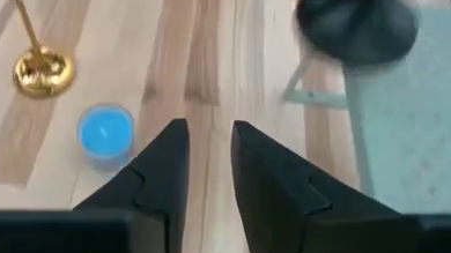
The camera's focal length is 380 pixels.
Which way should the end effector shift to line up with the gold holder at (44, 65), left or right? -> That's left.
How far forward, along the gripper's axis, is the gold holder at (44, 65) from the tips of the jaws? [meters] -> 0.276 meters along the approach axis.
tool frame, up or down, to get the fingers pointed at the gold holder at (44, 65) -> Shift down.
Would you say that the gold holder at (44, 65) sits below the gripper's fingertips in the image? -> No.
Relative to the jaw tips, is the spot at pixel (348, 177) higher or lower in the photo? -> In the photo, the spot at pixel (348, 177) appears lower than the jaw tips.
